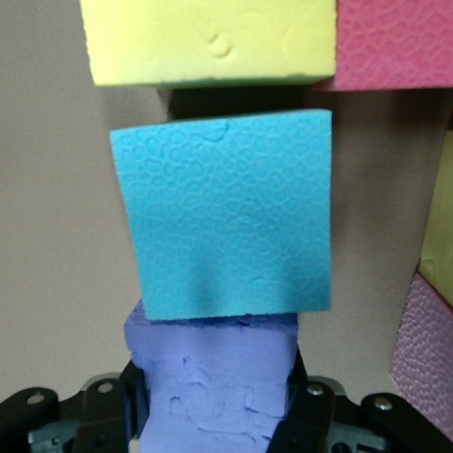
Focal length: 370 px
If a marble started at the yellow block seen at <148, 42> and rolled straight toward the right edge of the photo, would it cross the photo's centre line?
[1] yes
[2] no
1
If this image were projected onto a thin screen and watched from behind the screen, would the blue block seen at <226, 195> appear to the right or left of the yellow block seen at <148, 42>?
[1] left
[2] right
1
